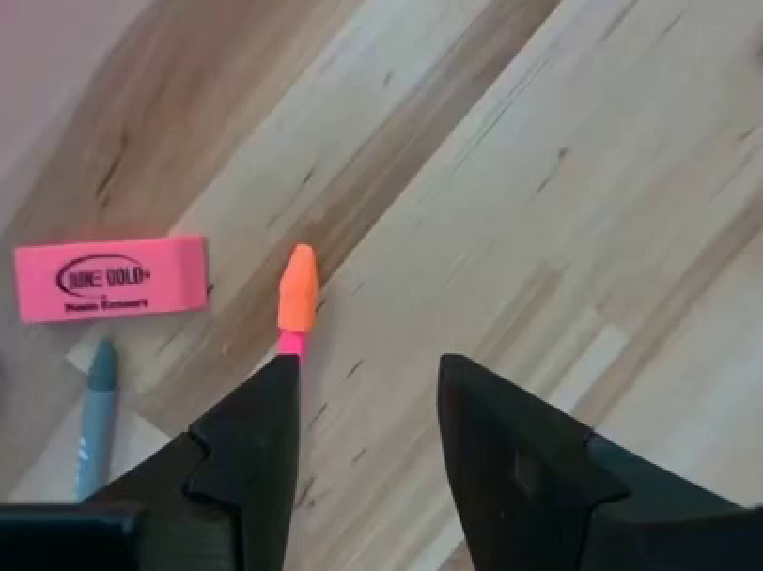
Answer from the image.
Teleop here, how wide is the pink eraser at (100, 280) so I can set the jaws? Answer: 0.020 m
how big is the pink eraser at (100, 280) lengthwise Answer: 0.050 m
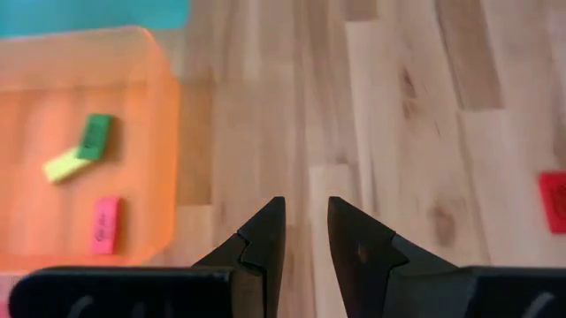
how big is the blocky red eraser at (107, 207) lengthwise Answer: 0.049 m
